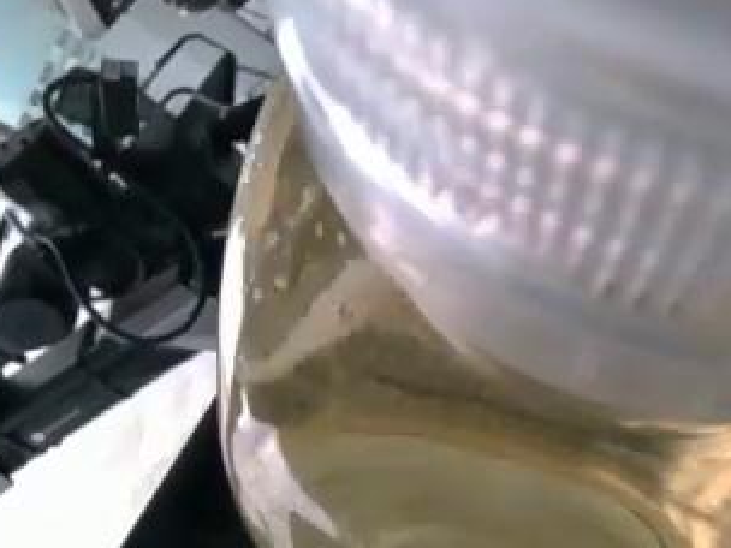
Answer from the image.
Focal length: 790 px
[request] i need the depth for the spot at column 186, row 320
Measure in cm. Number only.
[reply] 71.4
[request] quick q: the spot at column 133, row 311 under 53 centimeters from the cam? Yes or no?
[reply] no
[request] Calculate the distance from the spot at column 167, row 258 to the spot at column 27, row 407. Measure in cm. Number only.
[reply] 19.6
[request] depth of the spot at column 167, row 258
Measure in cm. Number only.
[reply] 70.8
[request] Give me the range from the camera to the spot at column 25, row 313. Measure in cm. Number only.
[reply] 72.6
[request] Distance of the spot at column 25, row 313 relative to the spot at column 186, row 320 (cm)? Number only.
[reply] 14.0
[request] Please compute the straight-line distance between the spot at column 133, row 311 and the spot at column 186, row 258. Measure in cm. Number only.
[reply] 7.2
